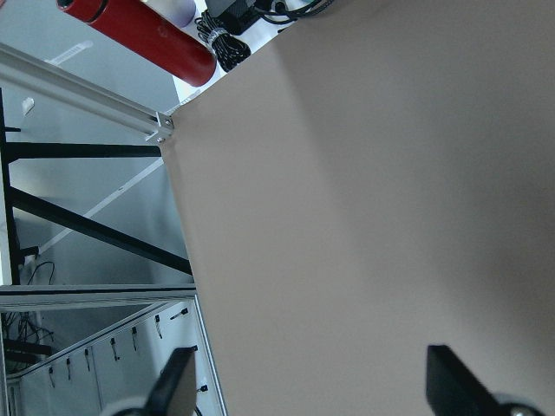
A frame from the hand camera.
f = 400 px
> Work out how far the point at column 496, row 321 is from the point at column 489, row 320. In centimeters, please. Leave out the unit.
0.5
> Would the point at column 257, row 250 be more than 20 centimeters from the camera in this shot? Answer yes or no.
Yes
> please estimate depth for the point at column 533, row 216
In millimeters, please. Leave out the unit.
341
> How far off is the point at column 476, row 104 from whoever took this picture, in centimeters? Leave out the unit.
38.0
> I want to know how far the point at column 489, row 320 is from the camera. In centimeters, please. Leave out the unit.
35.0
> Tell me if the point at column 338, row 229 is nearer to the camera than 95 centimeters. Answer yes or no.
Yes
